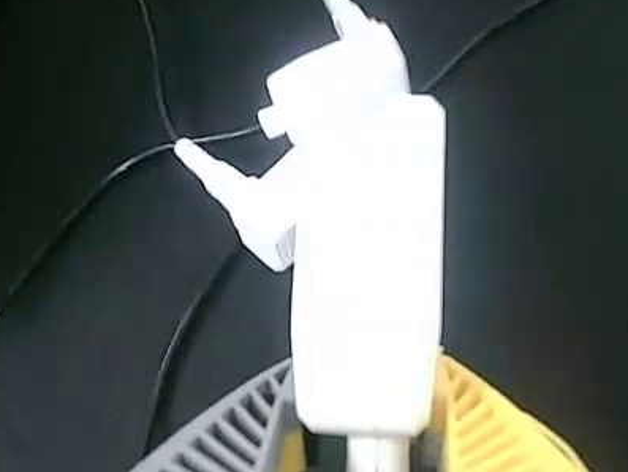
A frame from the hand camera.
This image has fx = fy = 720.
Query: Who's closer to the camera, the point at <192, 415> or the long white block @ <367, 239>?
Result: The long white block @ <367, 239>.
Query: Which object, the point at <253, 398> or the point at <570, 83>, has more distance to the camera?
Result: The point at <570, 83>.
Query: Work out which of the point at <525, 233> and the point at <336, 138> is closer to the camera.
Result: The point at <336, 138>.
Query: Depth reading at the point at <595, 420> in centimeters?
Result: ~22.7cm.
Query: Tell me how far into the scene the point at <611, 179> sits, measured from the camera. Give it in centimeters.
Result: ~24.4cm.
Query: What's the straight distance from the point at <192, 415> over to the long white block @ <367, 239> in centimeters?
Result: ~15.3cm.
